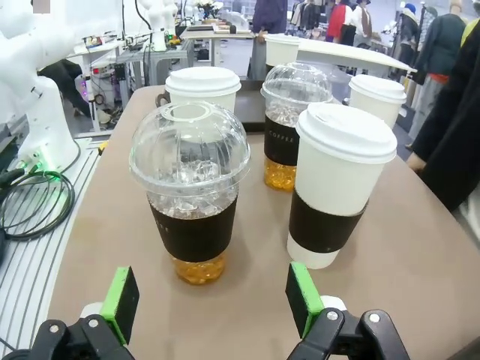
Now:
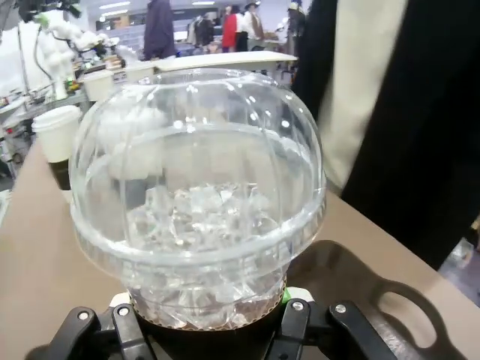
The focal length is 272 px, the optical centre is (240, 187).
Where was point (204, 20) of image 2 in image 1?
[311, 4]
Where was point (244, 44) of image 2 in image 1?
[350, 38]
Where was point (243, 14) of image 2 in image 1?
[353, 8]
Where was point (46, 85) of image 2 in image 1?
[145, 33]
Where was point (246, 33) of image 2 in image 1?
[354, 27]
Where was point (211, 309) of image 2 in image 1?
moved
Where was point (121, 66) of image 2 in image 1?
[230, 31]
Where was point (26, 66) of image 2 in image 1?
[125, 11]
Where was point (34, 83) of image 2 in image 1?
[131, 29]
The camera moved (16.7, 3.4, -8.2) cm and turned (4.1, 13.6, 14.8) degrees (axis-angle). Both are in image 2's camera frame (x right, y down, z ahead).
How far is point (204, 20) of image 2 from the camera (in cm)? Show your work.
Match in image 1: (311, 4)
Lens distortion: too large to triangulate
Estimated depth ~ 608.3 cm
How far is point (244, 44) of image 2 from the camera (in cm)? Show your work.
Match in image 1: (350, 38)
Lens distortion: too large to triangulate
Estimated depth ~ 481.6 cm
